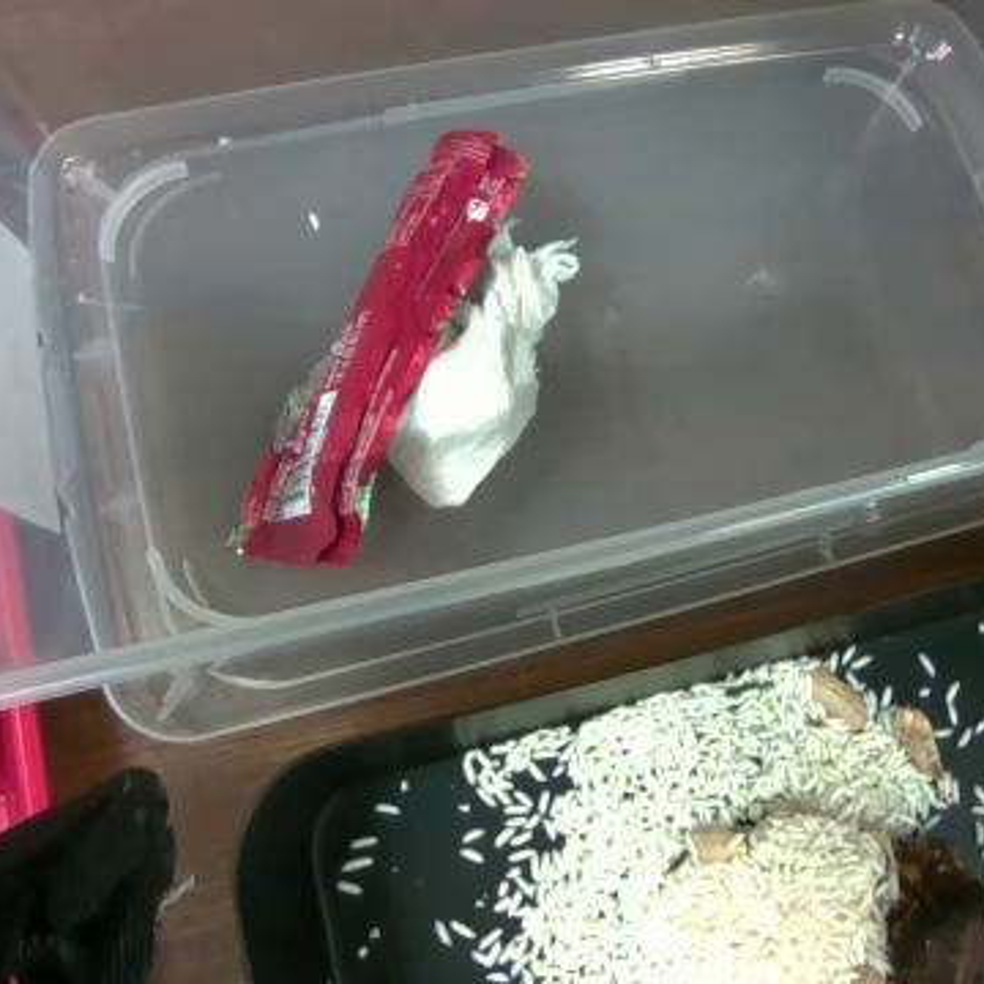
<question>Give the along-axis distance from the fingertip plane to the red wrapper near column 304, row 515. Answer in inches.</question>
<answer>4.6 inches</answer>
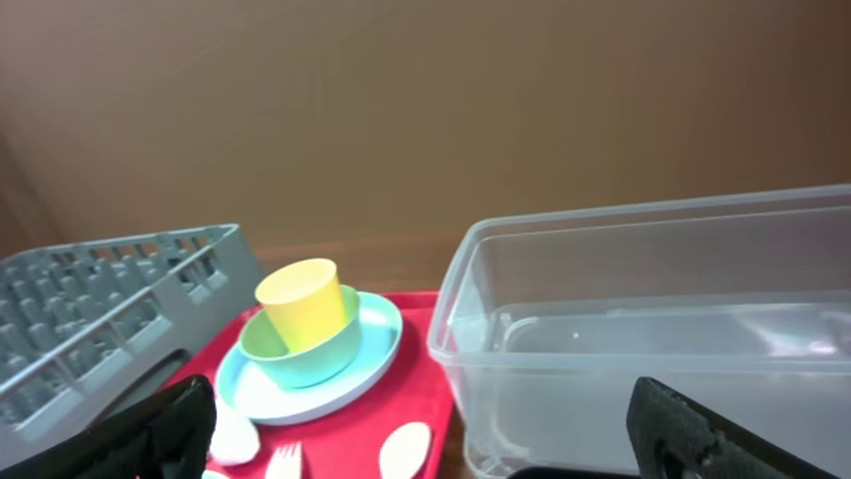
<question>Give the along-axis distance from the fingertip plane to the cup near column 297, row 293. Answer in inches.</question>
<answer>9.9 inches</answer>
